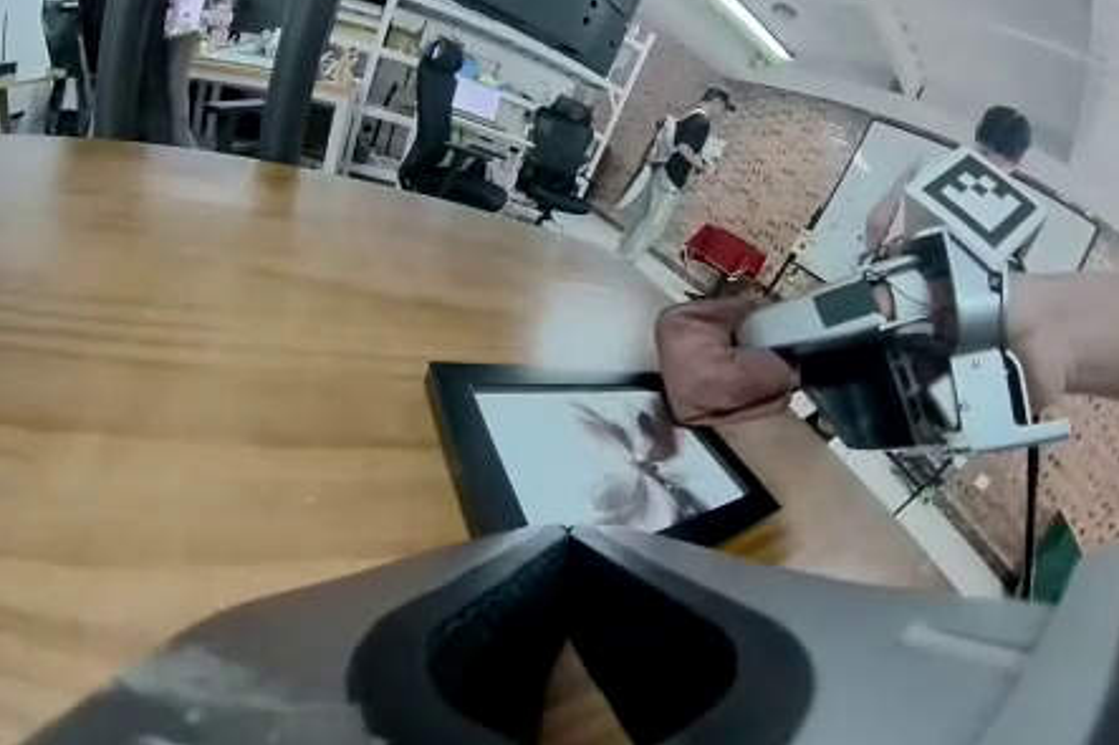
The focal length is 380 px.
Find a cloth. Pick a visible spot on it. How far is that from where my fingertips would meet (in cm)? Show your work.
Where the fingertips would meet: at (576, 507), depth ≈ 11.0 cm
Cloth: at (706, 367), depth ≈ 20.5 cm
Forward = object depth − fingertip depth = 20.5 − 11.0 = 9.5 cm
Right of the fingertips ≈ 8.0 cm
Down from the fingertips ≈ -3.4 cm
Straight-line distance = √(forward² + right² + down²) = √(9.5² + 8.0² + (-3.4)²) = 12.9 cm
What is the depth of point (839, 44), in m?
2.209
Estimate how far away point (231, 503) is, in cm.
9.1
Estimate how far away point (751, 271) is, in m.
3.087
